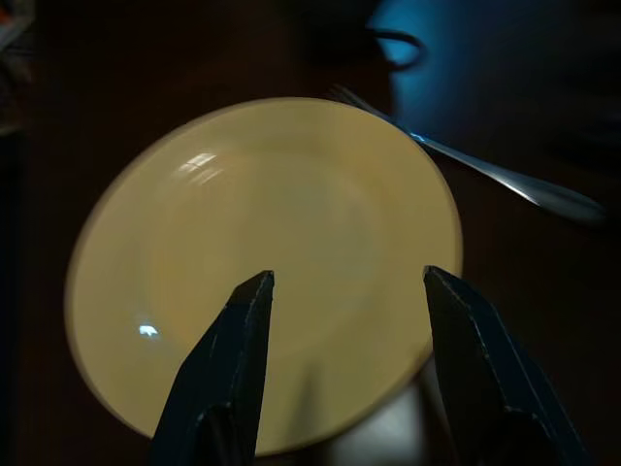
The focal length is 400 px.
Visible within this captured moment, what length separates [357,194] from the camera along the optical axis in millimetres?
229

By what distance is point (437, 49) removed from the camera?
0.935 ft

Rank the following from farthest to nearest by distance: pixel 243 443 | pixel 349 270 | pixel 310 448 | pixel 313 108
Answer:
pixel 313 108 > pixel 349 270 > pixel 310 448 > pixel 243 443

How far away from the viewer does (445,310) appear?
9.4cm

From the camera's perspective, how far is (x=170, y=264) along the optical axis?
0.761 feet

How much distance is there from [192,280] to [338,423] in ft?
0.372

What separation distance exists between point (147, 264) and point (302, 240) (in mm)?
93

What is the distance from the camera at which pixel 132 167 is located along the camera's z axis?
25.8 cm

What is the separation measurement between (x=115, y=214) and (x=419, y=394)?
20.2 cm

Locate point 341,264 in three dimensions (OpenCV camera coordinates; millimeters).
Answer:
(14, 16, 212)

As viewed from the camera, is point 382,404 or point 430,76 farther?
point 430,76

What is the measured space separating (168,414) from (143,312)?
0.166m

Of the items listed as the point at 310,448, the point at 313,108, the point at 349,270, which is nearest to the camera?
the point at 310,448

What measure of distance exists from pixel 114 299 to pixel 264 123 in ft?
0.462

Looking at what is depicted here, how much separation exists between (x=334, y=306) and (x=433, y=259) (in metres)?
0.054

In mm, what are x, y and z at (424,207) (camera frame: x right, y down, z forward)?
(58, -14, 208)

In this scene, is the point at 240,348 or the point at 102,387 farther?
the point at 102,387

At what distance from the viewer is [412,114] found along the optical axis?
0.845ft

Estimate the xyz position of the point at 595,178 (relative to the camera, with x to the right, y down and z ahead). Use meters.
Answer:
(0.149, -0.030, 0.208)

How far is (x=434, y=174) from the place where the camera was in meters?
0.213

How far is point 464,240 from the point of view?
8.05 inches

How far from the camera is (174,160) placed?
0.850ft

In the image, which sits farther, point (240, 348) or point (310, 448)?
point (310, 448)
